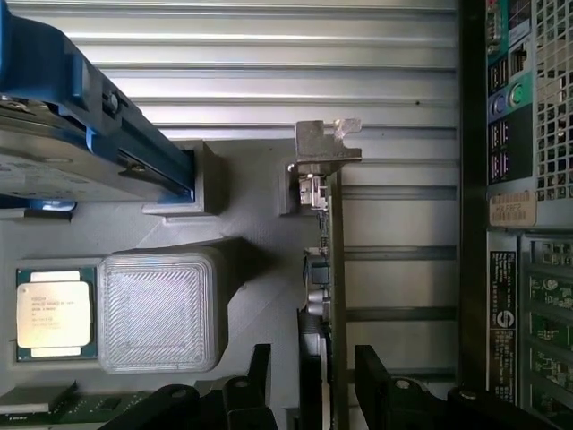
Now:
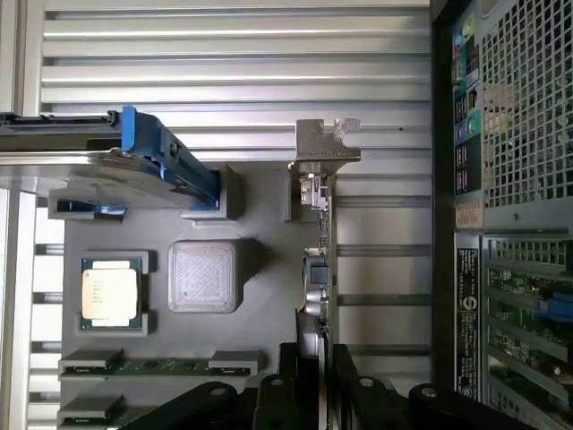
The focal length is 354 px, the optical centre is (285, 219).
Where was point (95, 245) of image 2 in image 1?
[34, 252]
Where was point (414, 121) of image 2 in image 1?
[433, 94]
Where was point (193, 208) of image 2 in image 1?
[163, 201]
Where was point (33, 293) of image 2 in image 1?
out of view
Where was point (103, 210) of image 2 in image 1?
[46, 205]
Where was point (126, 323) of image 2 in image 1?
[77, 352]
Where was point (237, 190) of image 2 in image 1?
[219, 177]
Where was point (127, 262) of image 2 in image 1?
[77, 273]
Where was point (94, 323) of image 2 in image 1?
[34, 353]
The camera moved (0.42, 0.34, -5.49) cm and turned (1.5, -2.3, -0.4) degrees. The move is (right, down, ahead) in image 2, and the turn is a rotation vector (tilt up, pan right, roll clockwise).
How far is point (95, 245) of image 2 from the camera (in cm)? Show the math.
In image 1: (34, 252)
Lens distortion: small
With the camera's turn undone = (34, 252) rotated by (-1.5, 2.3, 0.4) degrees = (54, 259)
Disparity in x = 54 − 95 = -41 px
Pixels from centre = 54 − 285 = -231 px
Depth = (focal length × move right − pixels from centre × move ahead) / disparity = (354 × 0.42 − (-231) × (-5.49)) / (-41) = (148.68 − 1268.19) / (-41) = -1119.51 / (-41) = 27.3 cm
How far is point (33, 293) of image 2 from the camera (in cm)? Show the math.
In image 1: out of view, so can't triangulate
Depth by eye ≈ 28.8 cm
